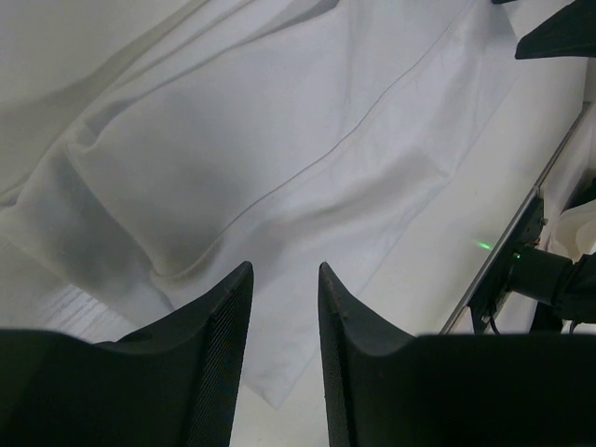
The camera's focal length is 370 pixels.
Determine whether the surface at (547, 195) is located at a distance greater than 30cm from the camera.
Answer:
Yep.
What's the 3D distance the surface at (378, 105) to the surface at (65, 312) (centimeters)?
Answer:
19.5cm.
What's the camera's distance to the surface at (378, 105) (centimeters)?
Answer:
22.4cm.
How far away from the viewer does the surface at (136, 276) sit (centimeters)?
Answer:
15.5cm.
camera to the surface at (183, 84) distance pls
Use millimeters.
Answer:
144mm.
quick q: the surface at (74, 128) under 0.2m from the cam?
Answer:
Yep.
